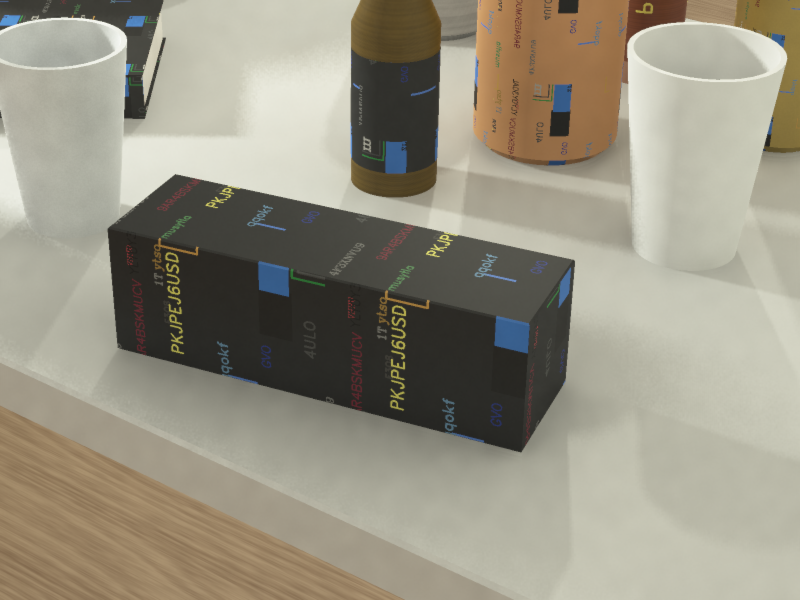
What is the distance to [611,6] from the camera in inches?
35.88

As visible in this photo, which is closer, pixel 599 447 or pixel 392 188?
pixel 599 447

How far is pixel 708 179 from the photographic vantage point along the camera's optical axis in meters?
0.817

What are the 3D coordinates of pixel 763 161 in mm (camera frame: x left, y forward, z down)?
(-214, 964, -81)

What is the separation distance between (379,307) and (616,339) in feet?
0.474

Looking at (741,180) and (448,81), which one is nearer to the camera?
(741,180)

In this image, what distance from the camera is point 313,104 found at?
1025 mm

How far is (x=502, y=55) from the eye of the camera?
92.7cm

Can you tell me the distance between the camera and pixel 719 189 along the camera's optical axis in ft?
2.696

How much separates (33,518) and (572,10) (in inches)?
51.61

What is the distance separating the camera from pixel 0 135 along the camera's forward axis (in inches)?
38.52

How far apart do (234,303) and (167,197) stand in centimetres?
7.0

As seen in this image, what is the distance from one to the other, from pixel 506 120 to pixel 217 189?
228 mm

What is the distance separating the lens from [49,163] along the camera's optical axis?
33.16 inches

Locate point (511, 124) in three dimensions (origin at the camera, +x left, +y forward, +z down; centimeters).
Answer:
(-6.4, 94.3, -10.1)

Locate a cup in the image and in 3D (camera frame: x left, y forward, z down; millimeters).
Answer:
(65, 121), at (169, 828, -90)

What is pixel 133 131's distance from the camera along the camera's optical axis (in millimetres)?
986
